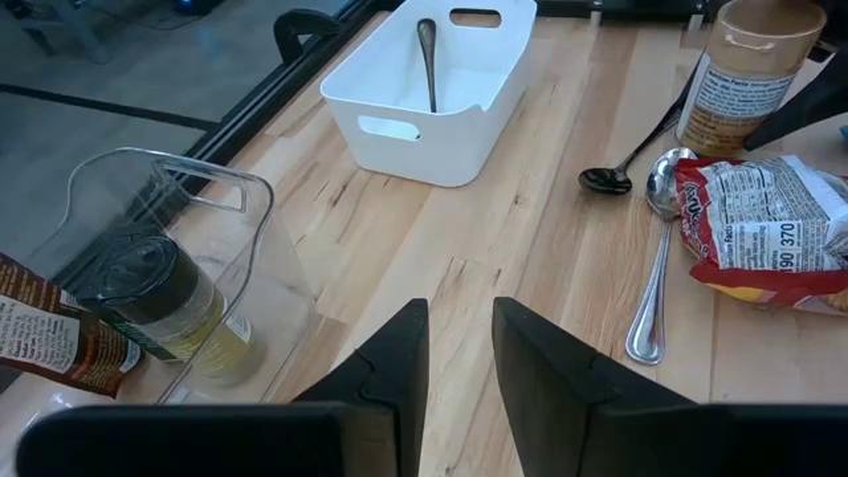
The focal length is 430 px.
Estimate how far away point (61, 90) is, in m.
2.70
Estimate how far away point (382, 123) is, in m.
0.36
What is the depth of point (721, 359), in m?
0.25
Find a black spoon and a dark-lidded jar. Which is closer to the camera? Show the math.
Black spoon: pixel (602, 179), depth: about 33.6 cm
Dark-lidded jar: pixel (157, 289), depth: about 21.3 cm
Comparison: 21.3 < 33.6
Answer: dark-lidded jar
